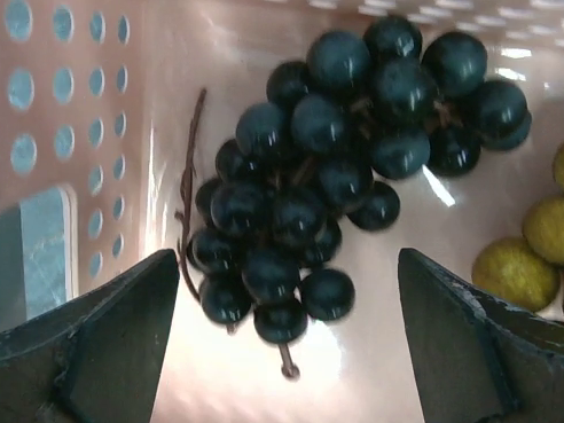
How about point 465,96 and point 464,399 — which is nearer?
point 464,399

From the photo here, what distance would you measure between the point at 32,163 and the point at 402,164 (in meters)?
0.097

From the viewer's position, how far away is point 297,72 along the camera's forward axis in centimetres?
13.4

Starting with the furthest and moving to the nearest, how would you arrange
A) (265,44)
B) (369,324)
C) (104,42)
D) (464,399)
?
(369,324) → (265,44) → (104,42) → (464,399)

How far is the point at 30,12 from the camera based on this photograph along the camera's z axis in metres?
0.098

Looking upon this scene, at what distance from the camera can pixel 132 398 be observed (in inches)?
4.09

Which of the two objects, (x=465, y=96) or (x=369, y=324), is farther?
(x=369, y=324)

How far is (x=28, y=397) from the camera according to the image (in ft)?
0.208

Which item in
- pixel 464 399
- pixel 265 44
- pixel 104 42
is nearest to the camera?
pixel 464 399

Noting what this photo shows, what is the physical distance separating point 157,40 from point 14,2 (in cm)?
6.5

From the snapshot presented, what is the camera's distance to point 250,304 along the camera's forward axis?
0.155m

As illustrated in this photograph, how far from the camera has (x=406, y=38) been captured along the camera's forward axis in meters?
0.123

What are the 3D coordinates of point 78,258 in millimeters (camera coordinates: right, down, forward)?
(-62, 14, 137)

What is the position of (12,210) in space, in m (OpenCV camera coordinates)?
(-0.062, 0.000, 0.104)

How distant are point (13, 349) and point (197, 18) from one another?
0.119 m

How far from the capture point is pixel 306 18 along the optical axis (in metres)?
0.149

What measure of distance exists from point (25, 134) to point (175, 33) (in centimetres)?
7.0

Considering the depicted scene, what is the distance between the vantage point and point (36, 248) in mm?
190

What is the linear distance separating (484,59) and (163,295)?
4.43 inches

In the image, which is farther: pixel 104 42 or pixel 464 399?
pixel 104 42

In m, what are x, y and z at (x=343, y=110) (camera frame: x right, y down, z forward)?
(0.017, -0.028, 0.125)

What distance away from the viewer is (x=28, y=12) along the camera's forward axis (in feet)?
0.318
